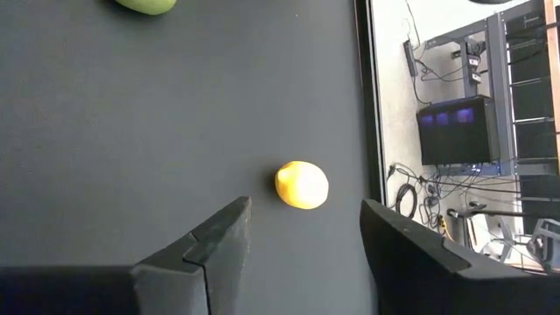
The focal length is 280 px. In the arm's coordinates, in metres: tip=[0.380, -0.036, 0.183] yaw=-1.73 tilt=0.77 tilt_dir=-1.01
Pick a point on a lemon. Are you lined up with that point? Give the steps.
Lemon: at (302, 182)
Spot straight below the gripper: (172, 198)
Error right in the picture: about 0.124 m
Error up in the picture: about 0.018 m
Picture right, in the arm's axes = (cos(yaw), sin(yaw)) = (cos(-1.73), sin(-1.73)) = (-0.159, -0.987)
Picture up, in the arm's axes = (-sin(yaw), cos(yaw)) = (0.987, -0.159)
Move = error right * picture right + error up * picture up = 0.124 * (-0.159, -0.987) + 0.018 * (0.987, -0.159) = (-0.002, -0.125) m
New position = tip + move = (0.380, -0.036) + (-0.002, -0.125) = (0.378, -0.161) m
Distance to move = sqrt((-0.002)^2 + (-0.125)^2) = 0.125 m
Lined up (within 0.02 m)? 0.125 >= 0.02, so no
